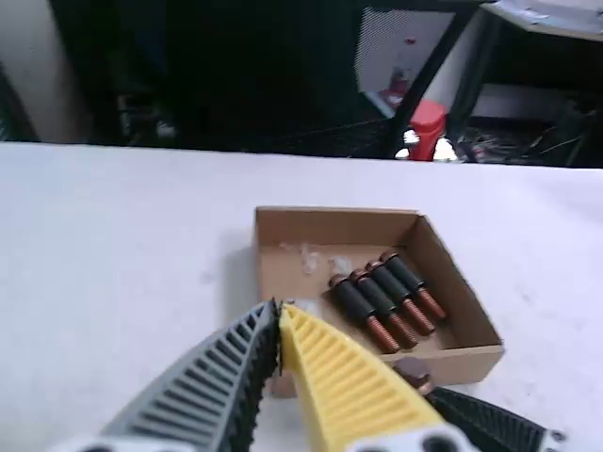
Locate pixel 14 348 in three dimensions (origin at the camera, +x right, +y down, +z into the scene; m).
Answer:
(-0.190, 0.081, 0.282)

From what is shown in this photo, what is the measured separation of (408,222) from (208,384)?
13.01 inches

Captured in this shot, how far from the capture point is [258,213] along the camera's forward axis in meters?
0.37

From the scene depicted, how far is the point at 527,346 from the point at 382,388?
0.31 metres

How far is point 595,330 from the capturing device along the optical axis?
37.2 cm

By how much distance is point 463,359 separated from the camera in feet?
0.90

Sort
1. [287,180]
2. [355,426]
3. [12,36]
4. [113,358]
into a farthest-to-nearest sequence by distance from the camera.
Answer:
[12,36], [287,180], [113,358], [355,426]

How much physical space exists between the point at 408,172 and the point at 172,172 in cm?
29.7

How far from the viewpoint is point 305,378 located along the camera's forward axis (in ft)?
0.32

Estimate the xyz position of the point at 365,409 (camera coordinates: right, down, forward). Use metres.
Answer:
(0.013, 0.037, 0.087)

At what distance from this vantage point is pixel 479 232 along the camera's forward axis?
47.0 centimetres

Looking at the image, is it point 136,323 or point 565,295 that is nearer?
point 136,323

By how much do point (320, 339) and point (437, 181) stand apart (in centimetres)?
47.9

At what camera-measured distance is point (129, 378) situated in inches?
10.86

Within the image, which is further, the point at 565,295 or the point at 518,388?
the point at 565,295

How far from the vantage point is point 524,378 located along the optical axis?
12.61 inches

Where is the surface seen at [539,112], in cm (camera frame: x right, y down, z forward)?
(114.7, -55.3, 206.3)

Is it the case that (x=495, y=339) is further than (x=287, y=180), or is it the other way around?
(x=287, y=180)

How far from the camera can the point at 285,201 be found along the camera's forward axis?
0.47 m

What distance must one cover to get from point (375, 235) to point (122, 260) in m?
0.23

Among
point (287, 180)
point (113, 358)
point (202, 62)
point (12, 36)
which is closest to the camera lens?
point (113, 358)

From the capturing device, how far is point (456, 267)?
1.119ft

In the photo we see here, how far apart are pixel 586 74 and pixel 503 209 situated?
1.86 m
